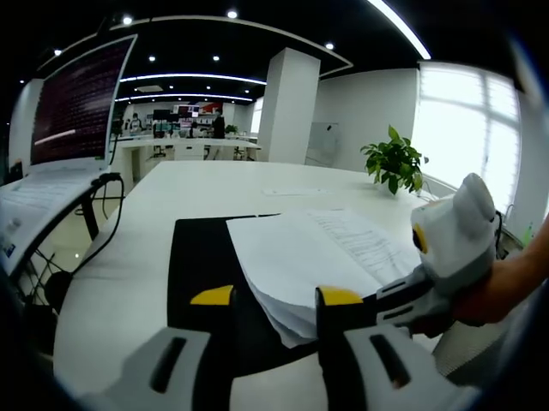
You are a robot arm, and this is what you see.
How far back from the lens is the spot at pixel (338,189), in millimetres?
I'd say 771 mm.

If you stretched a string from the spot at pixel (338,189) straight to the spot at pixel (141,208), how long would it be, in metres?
~0.742 m

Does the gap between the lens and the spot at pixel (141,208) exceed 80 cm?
No.

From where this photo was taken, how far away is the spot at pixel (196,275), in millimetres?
I'd estimate 223 mm.

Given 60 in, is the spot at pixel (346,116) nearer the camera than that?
No.

